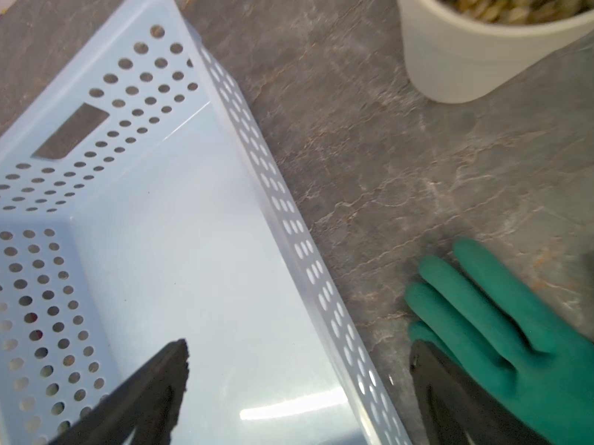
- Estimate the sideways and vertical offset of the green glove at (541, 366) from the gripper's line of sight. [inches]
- 5.2 in to the right, 1.5 in down
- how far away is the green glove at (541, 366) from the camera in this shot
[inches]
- 5.3 in
